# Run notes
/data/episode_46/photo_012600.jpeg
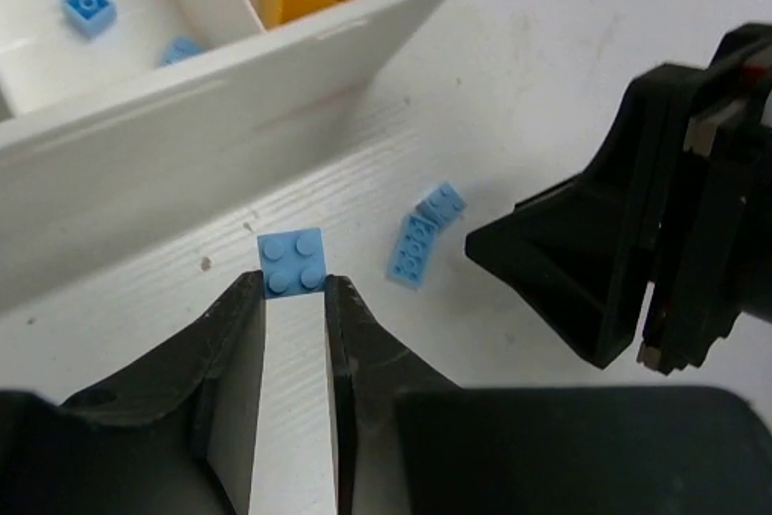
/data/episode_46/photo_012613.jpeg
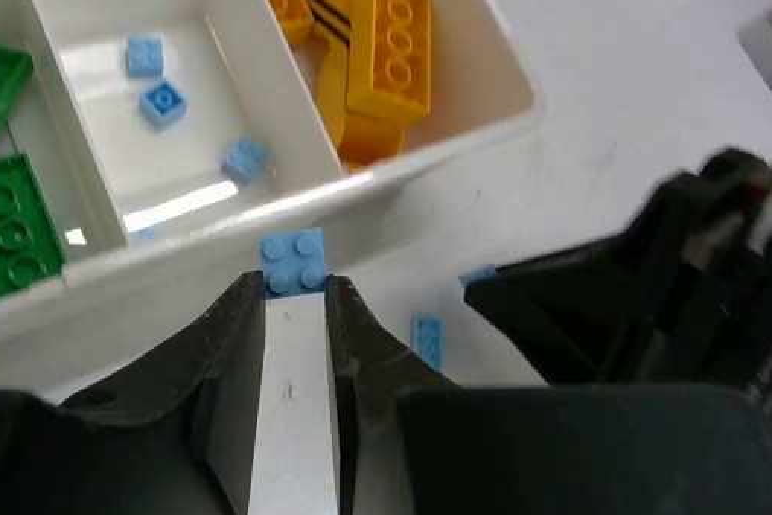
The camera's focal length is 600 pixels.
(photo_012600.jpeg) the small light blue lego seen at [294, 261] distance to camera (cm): 14.7
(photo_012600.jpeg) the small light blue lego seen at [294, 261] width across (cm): 1.6
